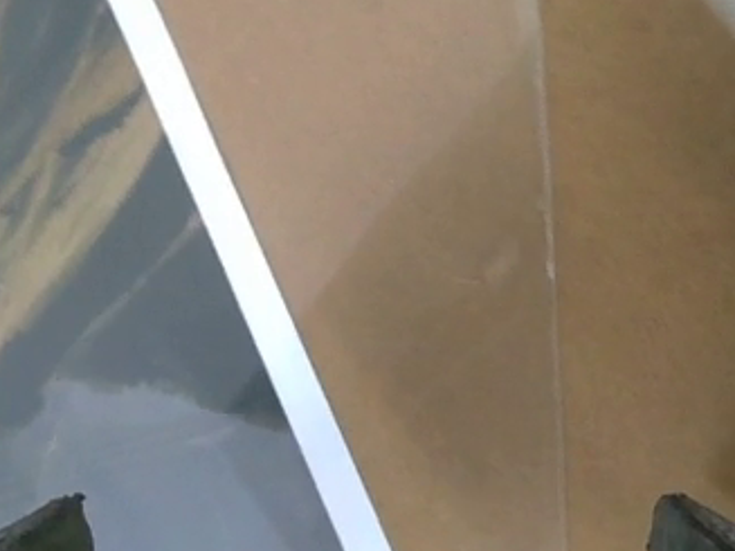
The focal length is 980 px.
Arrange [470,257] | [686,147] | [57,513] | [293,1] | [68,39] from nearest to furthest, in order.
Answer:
[57,513]
[686,147]
[470,257]
[293,1]
[68,39]

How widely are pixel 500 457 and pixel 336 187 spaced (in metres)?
0.063

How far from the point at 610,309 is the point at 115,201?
129 millimetres

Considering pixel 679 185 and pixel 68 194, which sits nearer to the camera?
pixel 679 185

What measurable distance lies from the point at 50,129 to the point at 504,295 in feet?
0.444

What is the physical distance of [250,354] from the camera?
0.215 metres

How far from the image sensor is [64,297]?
25.6 centimetres

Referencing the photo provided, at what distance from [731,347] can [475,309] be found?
47 mm

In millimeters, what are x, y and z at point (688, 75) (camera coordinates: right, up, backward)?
(50, 31, -153)

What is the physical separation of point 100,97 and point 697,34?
0.471 feet

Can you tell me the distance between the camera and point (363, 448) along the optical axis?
0.651ft

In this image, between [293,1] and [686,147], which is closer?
[686,147]

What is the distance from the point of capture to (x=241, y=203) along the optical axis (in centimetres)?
21.3

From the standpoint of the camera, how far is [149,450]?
0.241 m

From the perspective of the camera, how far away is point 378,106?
0.620ft

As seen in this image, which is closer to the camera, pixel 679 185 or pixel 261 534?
pixel 679 185

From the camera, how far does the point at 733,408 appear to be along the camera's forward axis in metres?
0.151

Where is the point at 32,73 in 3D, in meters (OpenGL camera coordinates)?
(-0.084, 0.050, -0.254)

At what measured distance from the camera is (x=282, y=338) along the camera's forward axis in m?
0.209

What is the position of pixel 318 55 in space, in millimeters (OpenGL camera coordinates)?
(-10, 43, -197)

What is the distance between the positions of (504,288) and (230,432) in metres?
0.080

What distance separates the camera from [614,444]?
0.539ft

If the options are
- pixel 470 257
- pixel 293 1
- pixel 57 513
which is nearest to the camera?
pixel 57 513
